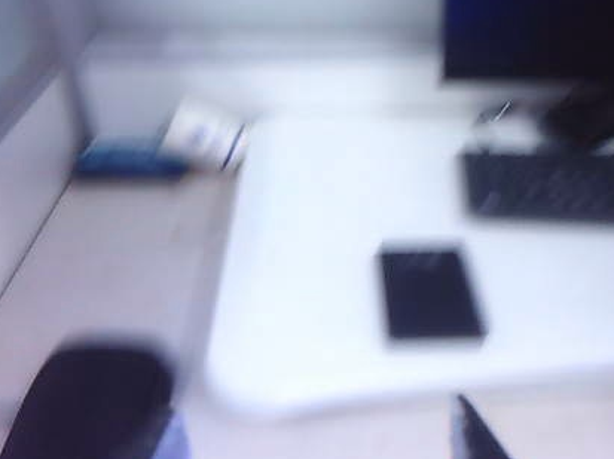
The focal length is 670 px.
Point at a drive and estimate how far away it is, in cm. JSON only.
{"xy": [428, 291], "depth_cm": 57.6}
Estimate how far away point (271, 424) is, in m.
0.535
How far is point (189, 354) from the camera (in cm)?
59.7
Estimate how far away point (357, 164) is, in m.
0.783
